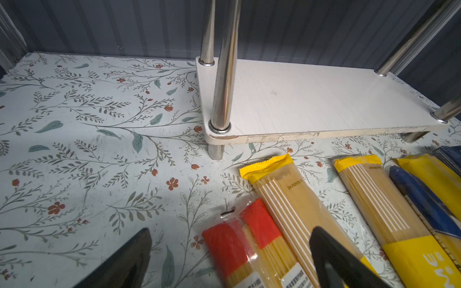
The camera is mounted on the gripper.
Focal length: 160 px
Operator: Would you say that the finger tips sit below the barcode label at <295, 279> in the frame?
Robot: no
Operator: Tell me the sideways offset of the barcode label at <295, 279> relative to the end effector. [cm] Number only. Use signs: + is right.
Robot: 6.6
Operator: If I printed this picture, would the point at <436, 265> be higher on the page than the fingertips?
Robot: no
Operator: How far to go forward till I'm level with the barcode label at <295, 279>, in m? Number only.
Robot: 0.026
